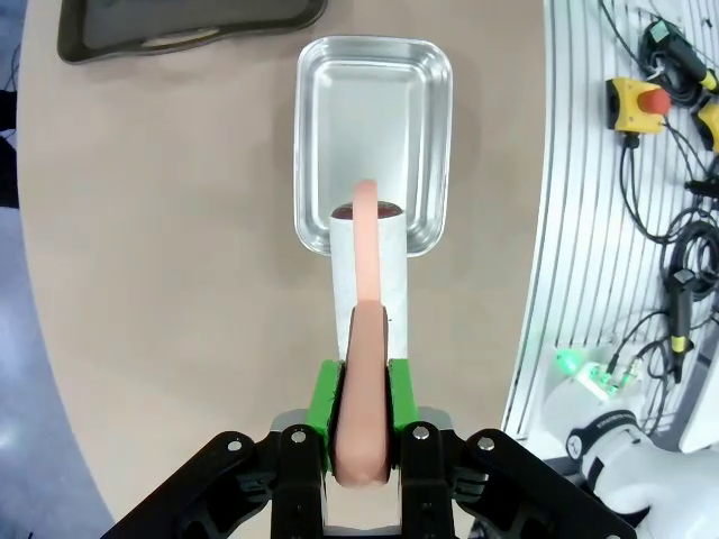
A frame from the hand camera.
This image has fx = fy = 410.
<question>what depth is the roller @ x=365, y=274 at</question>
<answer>Roughly 18.8 centimeters</answer>
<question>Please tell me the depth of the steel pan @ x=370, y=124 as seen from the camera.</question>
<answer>Roughly 33.1 centimeters</answer>
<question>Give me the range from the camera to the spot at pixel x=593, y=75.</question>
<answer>Roughly 48.6 centimeters</answer>
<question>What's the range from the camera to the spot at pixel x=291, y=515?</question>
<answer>Roughly 7.9 centimeters</answer>
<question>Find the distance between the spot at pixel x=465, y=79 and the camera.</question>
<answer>Roughly 35.6 centimeters</answer>
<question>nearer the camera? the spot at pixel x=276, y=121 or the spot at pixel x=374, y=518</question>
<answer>The spot at pixel x=276, y=121</answer>
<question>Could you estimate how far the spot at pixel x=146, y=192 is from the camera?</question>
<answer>Roughly 37.2 centimeters</answer>
